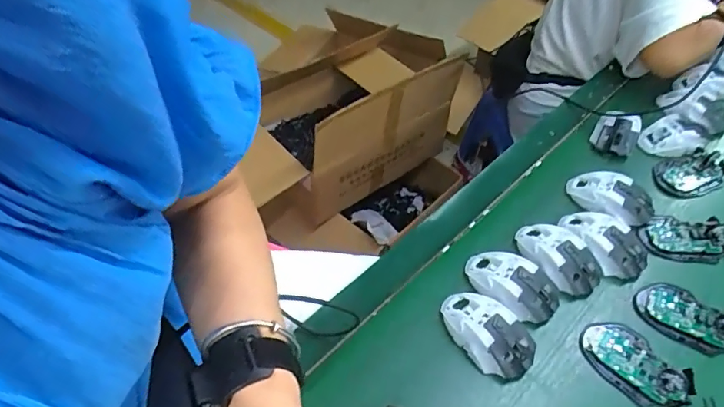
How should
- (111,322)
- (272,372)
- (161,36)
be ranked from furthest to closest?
(272,372) > (111,322) > (161,36)

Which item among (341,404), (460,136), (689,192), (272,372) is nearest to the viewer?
(272,372)

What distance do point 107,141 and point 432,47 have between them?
170.5 centimetres

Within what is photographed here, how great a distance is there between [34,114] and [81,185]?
32 mm

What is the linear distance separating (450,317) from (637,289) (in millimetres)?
242

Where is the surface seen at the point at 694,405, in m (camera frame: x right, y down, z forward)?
(0.348, 0.212, 0.513)

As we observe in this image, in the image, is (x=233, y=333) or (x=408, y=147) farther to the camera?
(x=408, y=147)

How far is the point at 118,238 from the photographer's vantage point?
0.226m

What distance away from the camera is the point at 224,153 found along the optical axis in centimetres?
26.0

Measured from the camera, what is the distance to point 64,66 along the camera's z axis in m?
0.159

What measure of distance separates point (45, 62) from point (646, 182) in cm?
77.8

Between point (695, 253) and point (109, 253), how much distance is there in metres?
0.699

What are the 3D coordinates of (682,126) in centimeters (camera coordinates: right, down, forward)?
(51.0, -12.3, 78.0)

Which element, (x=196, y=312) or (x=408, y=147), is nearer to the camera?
(x=196, y=312)

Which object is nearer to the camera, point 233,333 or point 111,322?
point 111,322

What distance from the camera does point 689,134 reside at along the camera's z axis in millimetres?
776

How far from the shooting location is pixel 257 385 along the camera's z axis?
287 mm

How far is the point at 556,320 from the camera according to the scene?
1.902ft

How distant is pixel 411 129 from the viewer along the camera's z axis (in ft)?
4.569

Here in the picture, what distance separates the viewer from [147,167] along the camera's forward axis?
0.689ft

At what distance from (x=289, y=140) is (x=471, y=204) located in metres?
0.856

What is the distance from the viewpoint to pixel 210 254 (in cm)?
33.3

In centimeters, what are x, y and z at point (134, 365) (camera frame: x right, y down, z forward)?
(-12.6, 9.0, 27.2)
